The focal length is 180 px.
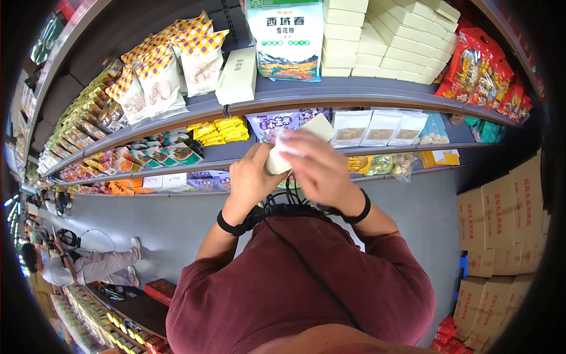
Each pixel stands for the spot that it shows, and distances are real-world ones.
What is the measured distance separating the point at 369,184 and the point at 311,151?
3.900 ft

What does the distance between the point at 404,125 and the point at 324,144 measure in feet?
2.578

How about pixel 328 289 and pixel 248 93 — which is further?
pixel 248 93

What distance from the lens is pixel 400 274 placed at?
0.191 meters

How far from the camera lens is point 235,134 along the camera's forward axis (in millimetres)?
893

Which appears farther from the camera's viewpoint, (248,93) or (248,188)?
(248,93)

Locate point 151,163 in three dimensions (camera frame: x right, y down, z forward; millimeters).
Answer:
(-806, -36, 935)

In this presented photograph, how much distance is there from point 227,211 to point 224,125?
584mm

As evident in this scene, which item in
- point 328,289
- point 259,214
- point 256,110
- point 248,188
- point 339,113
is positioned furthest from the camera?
point 339,113

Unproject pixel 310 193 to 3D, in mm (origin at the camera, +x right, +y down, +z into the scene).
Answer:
(47, 37, 267)

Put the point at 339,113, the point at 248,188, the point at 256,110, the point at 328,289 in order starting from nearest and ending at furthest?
the point at 328,289
the point at 248,188
the point at 256,110
the point at 339,113

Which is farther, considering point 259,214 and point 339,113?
point 339,113

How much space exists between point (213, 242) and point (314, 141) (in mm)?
296

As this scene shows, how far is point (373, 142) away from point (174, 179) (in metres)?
1.396

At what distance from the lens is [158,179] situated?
4.040 feet

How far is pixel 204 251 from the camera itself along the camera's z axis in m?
0.358

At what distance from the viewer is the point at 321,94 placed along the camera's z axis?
48.6 cm

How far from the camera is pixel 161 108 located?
457 mm

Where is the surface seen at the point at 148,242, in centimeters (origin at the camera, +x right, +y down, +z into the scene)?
(-176.7, 99.4, 182.3)

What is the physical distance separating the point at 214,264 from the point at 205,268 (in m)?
0.022

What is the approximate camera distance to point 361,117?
728mm

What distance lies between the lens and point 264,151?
0.323m

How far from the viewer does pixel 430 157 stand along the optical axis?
138.1cm
